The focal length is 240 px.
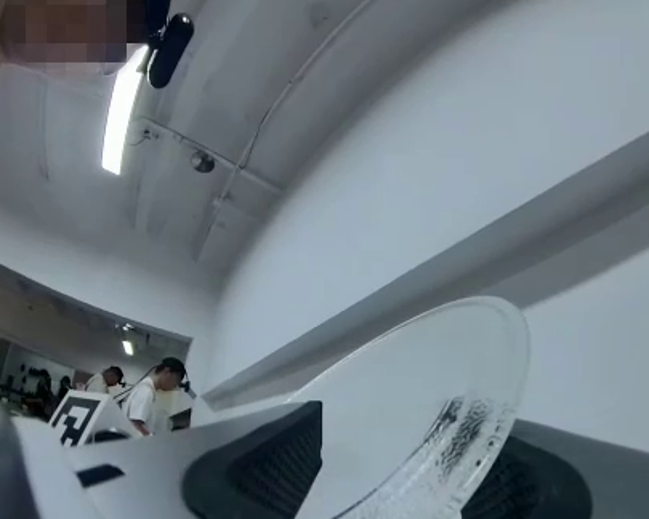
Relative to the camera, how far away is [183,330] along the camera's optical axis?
2729 millimetres

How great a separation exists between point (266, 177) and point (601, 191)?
2.332 metres

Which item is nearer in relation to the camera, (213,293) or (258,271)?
(258,271)

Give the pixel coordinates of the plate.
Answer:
[433, 422]

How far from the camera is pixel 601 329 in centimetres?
27.1

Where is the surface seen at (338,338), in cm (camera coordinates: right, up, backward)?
(5.1, -32.0, -95.1)

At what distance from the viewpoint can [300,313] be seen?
1.024 metres

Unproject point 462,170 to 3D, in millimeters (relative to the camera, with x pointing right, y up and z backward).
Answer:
(368, 261, -590)

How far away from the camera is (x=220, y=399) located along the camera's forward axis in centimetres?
214.3

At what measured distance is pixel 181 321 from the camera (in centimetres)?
277.8

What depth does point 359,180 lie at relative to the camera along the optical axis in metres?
1.092

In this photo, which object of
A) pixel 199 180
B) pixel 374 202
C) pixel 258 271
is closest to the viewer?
pixel 374 202

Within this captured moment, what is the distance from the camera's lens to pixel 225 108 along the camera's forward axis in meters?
1.929

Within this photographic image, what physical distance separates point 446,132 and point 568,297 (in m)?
0.649

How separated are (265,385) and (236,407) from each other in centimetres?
58.1

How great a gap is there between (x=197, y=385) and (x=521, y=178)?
316.1 cm

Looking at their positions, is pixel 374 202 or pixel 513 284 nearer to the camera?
pixel 513 284

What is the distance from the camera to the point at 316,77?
1.613m
